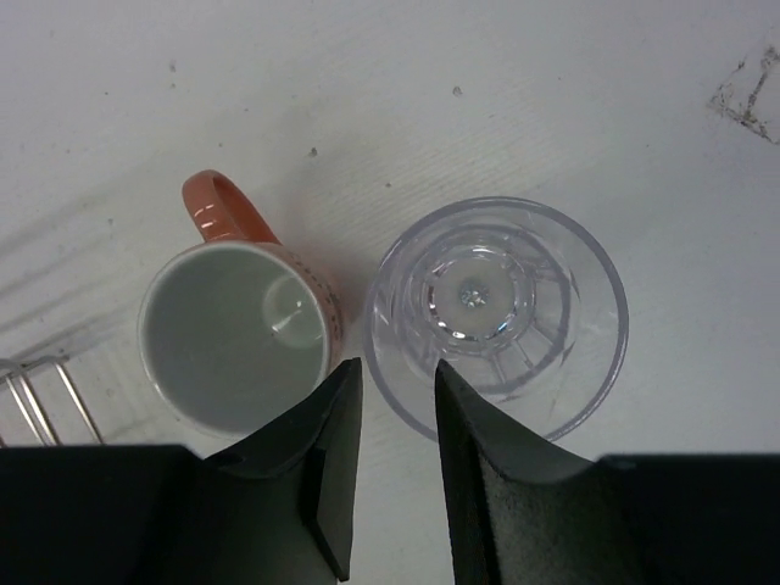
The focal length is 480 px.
- Distance the end effector must still advance to come level with the dish rack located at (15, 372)?
A. 0.054 metres
B. 0.032 metres
- A
- Do we move right or left to line up with the dish rack?
A. left
B. right
- A
